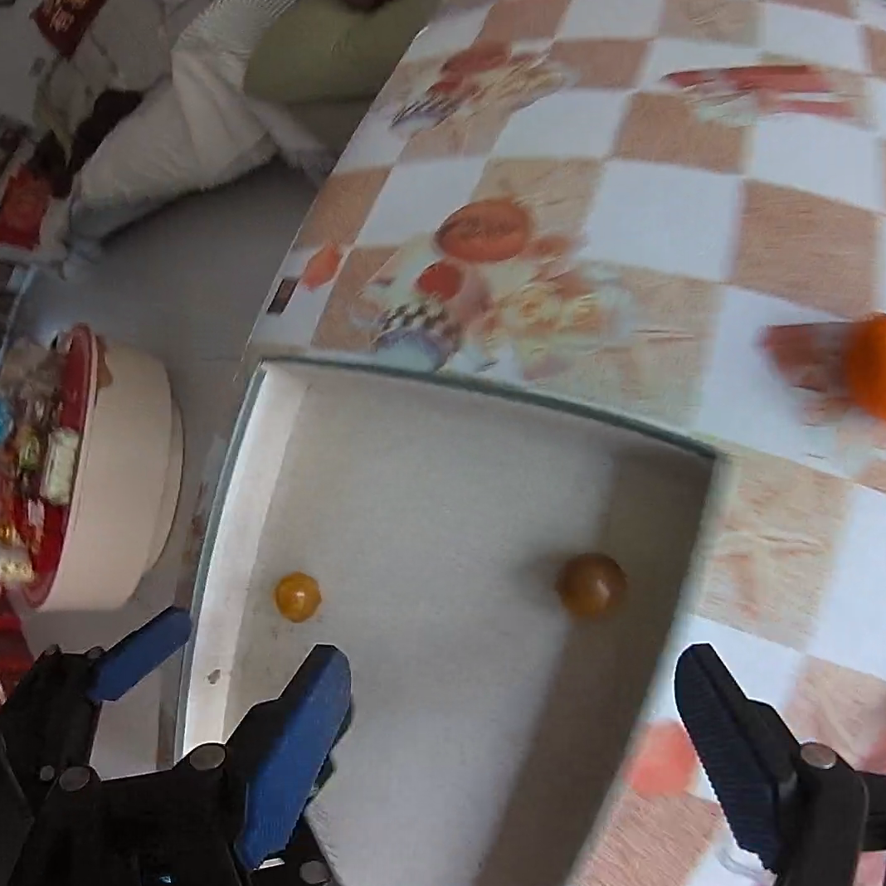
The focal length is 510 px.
Which direction, right or left, gets the brown tomato located at (592, 585) over to the yellow tomato located at (298, 595)?
Answer: left
Does the brown tomato located at (592, 585) measure under 4.8 centimeters across?
Answer: yes
Which direction on screen, down or up, brings the yellow tomato located at (298, 595) to the tray located at (490, 398)?
Answer: up
To reach the tray located at (490, 398), does the yellow tomato located at (298, 595) need to go left or right, judging by the image?
Answer: right
In this photo, would you say the brown tomato located at (592, 585) is down or up from the tray located at (490, 398)?
Answer: down
